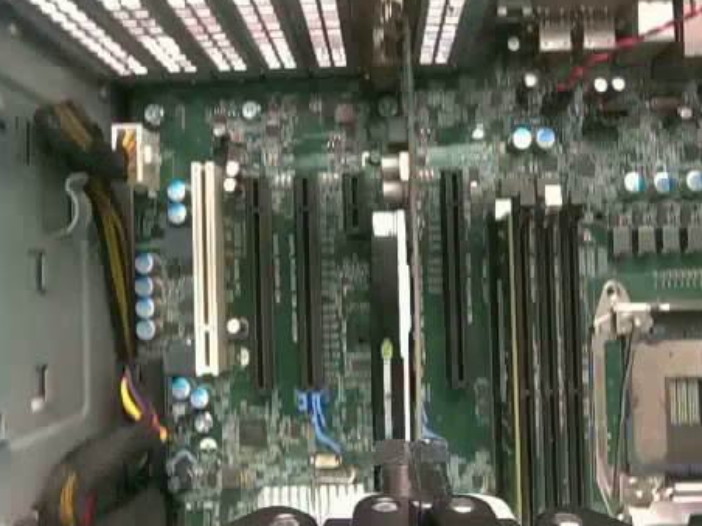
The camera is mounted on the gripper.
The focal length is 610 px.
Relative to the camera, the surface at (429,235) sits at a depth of 255 mm.
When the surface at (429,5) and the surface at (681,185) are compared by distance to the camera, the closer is the surface at (429,5).
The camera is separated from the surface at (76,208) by 219 mm.
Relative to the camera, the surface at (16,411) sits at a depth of 191 mm.
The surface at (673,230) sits 244 mm from the camera.
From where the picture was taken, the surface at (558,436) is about 247 mm away.
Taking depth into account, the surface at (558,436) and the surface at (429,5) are 174 mm apart.
